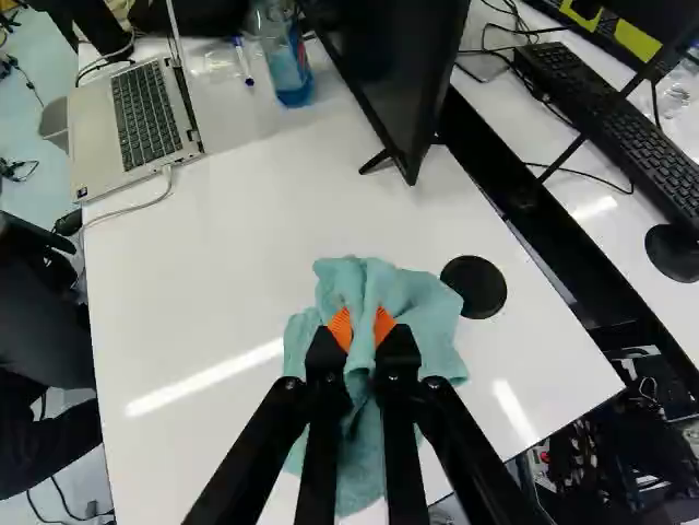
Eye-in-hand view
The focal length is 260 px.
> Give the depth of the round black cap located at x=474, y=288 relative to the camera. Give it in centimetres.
34.9 centimetres
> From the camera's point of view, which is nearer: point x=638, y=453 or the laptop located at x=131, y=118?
The laptop located at x=131, y=118
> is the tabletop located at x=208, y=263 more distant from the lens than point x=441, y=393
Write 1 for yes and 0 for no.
1
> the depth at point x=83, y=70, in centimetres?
53.6 centimetres
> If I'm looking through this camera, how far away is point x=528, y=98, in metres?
0.464 metres
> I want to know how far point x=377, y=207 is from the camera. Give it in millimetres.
403 millimetres
